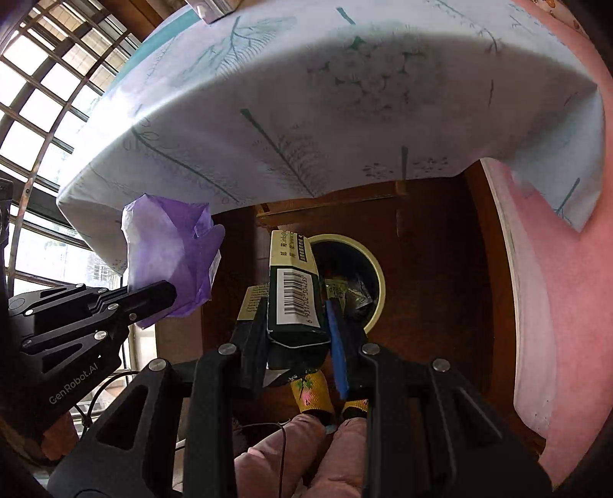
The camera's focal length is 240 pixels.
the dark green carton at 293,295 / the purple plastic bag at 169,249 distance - 9.1 centimetres
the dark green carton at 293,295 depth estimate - 12.8 centimetres
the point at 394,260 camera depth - 67.0 centimetres
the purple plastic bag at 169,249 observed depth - 14.4 centimetres
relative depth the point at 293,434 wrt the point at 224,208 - 13.5 centimetres
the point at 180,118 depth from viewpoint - 12.8 centimetres
